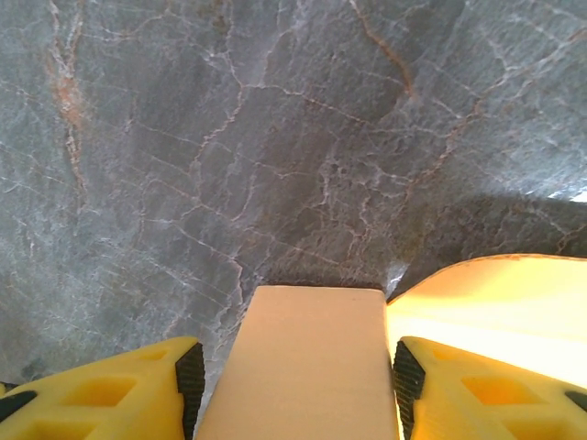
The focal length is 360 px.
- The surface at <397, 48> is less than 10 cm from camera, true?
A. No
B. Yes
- B. Yes
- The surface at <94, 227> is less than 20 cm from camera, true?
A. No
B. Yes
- B. Yes
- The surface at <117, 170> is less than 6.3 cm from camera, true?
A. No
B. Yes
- A. No
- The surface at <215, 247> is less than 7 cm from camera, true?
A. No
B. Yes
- A. No
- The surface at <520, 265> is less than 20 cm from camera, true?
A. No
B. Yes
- B. Yes
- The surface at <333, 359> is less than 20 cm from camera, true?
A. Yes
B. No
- A. Yes
